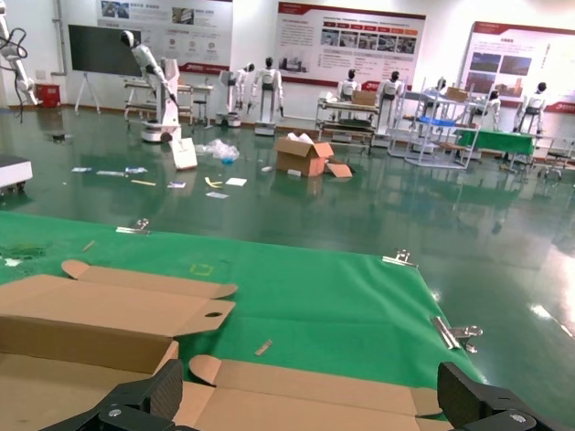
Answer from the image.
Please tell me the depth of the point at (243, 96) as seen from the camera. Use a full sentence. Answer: The image puts the point at (243, 96) at a depth of 6.18 meters.
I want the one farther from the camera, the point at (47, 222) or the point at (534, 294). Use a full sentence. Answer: Between the point at (47, 222) and the point at (534, 294), the greater distance from the camera belongs to the point at (534, 294).
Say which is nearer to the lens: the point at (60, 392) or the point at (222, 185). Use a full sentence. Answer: Measured from the camera, the closer of the point at (60, 392) and the point at (222, 185) is the point at (60, 392).
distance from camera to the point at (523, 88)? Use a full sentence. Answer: The scene depth at the point at (523, 88) is 5.50 meters.
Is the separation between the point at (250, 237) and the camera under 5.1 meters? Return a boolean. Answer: true
